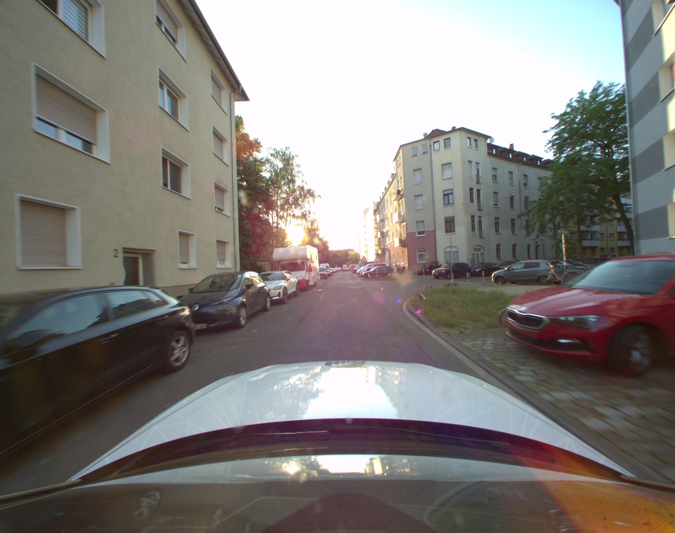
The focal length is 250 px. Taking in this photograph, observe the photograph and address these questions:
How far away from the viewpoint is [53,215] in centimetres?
630

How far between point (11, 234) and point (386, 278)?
25796mm

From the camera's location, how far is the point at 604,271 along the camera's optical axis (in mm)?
4225

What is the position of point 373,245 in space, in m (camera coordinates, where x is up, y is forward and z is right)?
(4.72, 61.82, 7.56)

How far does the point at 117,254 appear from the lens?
7.65 m

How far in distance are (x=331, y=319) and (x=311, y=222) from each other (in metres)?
24.9

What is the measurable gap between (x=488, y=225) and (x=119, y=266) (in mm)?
36082

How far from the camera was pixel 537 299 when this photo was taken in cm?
411

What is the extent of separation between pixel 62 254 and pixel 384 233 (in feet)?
165

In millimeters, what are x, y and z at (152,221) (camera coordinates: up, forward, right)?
(1552, 9181, -6877)

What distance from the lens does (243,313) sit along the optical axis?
6946 millimetres

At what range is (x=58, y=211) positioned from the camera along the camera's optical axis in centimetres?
644

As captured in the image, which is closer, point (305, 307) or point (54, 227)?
point (54, 227)

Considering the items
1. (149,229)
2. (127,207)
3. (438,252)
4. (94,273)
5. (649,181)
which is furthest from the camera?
(438,252)

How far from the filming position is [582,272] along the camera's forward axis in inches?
183

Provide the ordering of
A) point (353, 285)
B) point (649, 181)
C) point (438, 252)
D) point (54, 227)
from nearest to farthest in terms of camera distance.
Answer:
1. point (54, 227)
2. point (649, 181)
3. point (353, 285)
4. point (438, 252)

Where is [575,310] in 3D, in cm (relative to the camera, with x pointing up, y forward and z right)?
(-61, 344, 317)

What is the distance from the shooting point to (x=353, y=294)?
14.2 m

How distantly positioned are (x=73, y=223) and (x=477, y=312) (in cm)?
1094

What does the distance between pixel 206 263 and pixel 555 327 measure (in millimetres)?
13438

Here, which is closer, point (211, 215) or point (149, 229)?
point (149, 229)

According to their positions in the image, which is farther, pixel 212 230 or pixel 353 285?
pixel 353 285

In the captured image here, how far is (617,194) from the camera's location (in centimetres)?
1863
